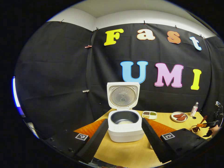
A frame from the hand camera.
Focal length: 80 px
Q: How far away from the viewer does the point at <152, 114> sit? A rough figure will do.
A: Approx. 669 mm.
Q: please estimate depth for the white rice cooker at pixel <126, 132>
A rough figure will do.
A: Approx. 290 mm.
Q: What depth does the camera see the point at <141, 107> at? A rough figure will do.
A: Approx. 862 mm.
